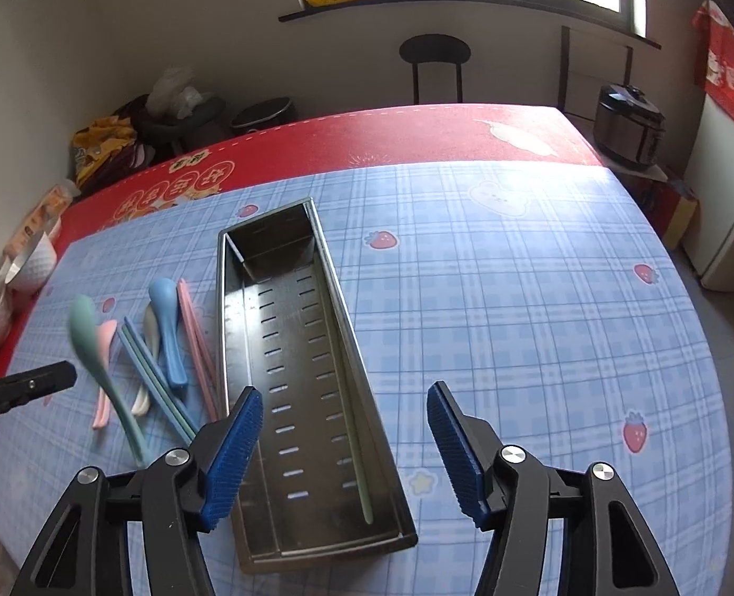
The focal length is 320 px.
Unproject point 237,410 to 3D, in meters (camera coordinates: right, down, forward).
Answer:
(-0.043, 0.037, 0.098)

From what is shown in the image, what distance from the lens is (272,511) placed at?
17.2 centimetres

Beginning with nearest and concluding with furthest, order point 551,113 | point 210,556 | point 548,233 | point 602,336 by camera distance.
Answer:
point 210,556, point 602,336, point 548,233, point 551,113

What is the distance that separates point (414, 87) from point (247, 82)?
63.8 centimetres

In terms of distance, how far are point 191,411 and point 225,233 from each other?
16.6 cm

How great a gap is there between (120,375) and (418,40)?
1.206m

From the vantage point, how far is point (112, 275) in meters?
0.359

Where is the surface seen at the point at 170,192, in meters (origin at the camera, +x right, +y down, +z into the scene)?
(-0.333, -0.188, 0.465)

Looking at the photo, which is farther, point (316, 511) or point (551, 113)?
point (551, 113)

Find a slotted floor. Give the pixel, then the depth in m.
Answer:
(295, 365), 0.236 m

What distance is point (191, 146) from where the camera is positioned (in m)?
1.193

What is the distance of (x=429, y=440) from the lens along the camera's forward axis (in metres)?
0.190

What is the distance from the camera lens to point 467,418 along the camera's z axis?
92 millimetres

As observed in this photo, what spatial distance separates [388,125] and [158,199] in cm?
40.3

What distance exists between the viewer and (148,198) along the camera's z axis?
478 mm

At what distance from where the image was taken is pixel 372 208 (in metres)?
0.331

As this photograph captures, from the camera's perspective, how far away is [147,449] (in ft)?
0.675

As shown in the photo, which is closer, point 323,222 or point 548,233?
point 548,233
